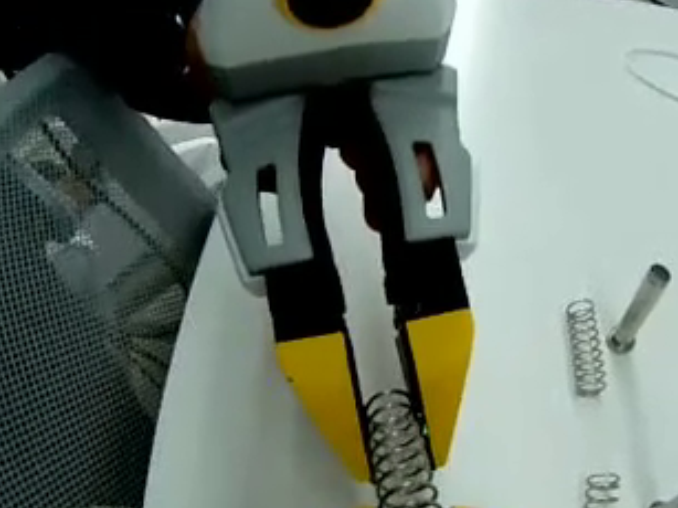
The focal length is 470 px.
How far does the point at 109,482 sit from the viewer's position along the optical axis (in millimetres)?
211

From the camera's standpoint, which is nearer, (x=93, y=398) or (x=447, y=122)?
(x=447, y=122)

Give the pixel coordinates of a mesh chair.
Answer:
(36, 301)

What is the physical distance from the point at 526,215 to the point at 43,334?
0.30 metres

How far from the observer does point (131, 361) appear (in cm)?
25.5

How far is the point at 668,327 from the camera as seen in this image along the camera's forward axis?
0.701ft

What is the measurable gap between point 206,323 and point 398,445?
16.7 cm

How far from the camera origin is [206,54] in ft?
0.43

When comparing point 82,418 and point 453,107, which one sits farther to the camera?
point 82,418

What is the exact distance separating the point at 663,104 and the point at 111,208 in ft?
1.63

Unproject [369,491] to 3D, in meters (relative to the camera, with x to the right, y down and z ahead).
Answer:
(0.011, 0.104, 0.187)

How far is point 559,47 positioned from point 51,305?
1.826ft

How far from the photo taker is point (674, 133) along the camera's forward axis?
339mm

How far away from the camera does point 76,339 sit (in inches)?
8.91

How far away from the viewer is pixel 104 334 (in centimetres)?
24.5

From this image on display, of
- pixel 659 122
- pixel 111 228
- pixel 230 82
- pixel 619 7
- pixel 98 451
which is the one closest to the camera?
pixel 230 82

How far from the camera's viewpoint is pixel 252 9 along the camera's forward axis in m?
0.11

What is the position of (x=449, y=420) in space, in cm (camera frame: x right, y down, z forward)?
(3.1, 4.9, 12.7)
